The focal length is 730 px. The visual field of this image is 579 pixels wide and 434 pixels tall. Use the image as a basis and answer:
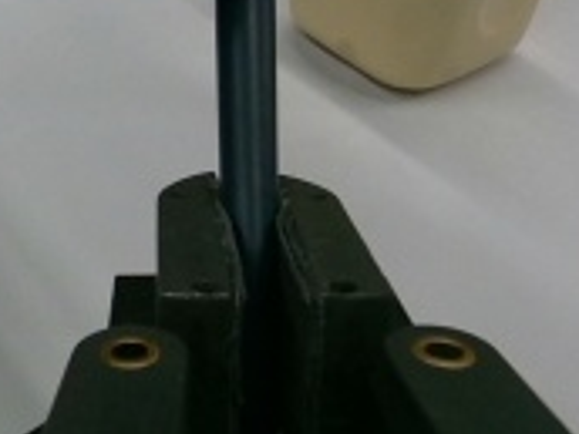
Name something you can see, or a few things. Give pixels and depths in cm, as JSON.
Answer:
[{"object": "dark handle", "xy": [250, 75], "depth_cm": 7.9}]

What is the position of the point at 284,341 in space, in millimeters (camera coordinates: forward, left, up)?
(82, 1, -14)

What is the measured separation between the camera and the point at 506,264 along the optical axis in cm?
24.2

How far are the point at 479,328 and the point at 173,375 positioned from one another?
0.561 ft

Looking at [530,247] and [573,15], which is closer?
[530,247]

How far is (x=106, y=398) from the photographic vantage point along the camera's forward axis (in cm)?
5.9

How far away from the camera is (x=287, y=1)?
350 millimetres

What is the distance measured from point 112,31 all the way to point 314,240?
0.855ft

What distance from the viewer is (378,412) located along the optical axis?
77 mm

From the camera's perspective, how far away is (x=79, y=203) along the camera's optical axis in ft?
0.775

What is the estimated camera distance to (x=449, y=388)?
6.6 centimetres

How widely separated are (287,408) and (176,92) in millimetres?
220

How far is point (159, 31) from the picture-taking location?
1.042ft

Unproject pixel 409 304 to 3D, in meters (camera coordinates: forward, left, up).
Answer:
(0.224, -0.034, -0.026)

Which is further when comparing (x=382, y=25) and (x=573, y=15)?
(x=573, y=15)

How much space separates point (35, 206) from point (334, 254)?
0.579 feet

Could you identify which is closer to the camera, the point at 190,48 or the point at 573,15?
the point at 190,48

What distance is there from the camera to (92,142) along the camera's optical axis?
10.16 inches
